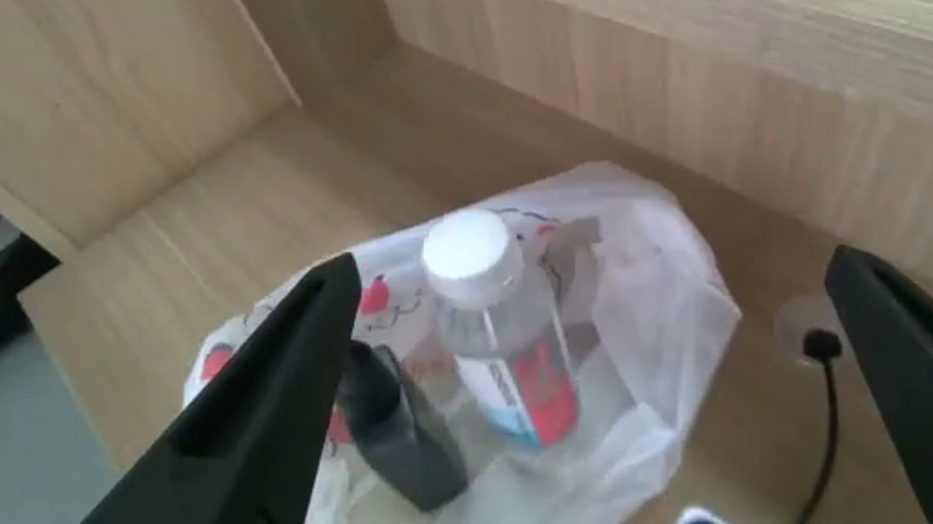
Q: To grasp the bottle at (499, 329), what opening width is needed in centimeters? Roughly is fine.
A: 5
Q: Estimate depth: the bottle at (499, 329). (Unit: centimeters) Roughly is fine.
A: 26
